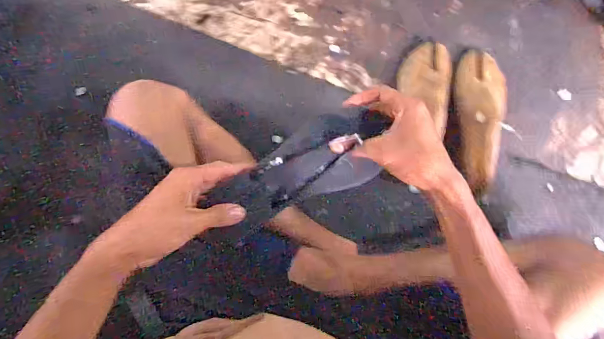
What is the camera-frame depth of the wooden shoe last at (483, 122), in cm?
61.3
